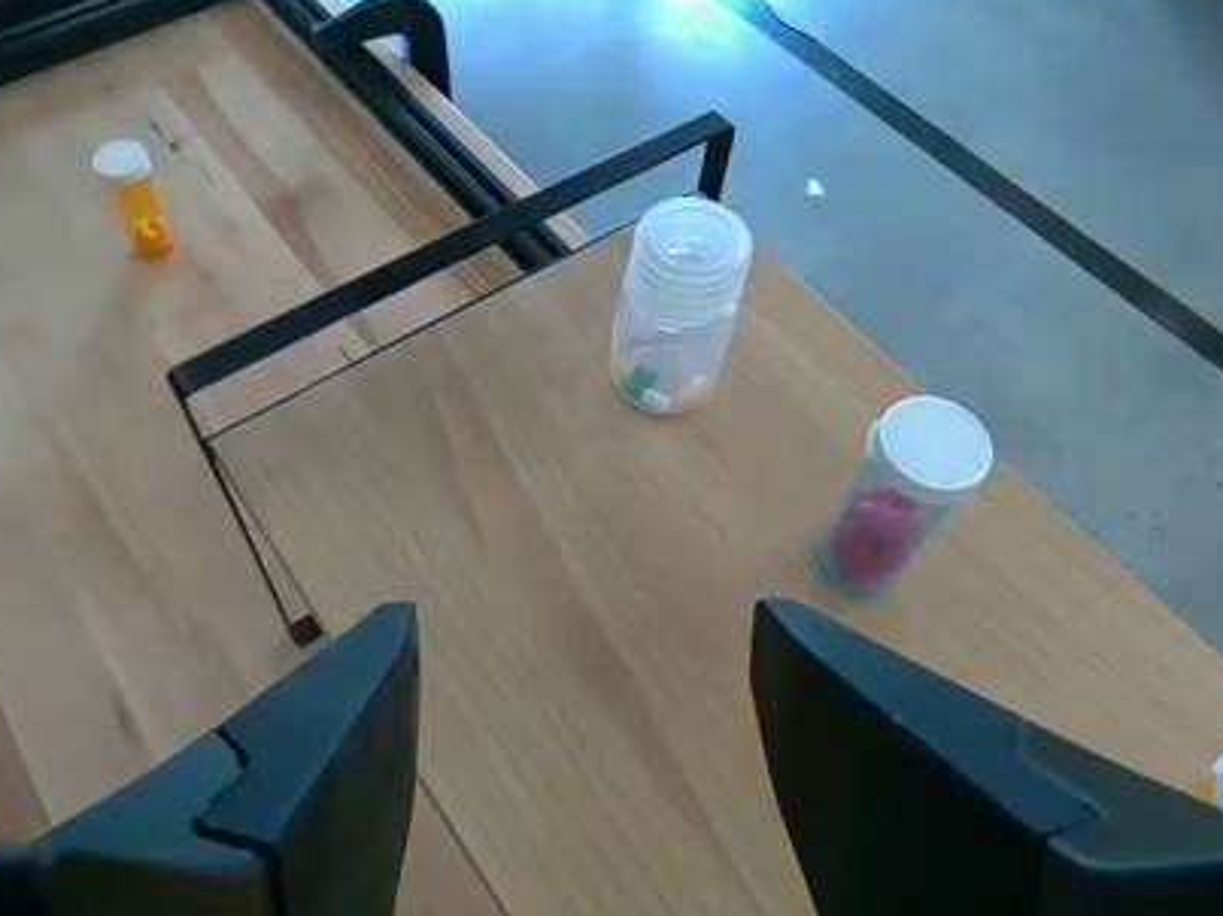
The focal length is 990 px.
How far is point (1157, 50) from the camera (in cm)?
203.2
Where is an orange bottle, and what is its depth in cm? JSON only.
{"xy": [119, 162], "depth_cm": 49.6}
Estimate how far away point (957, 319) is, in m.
1.643
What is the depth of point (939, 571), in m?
0.280
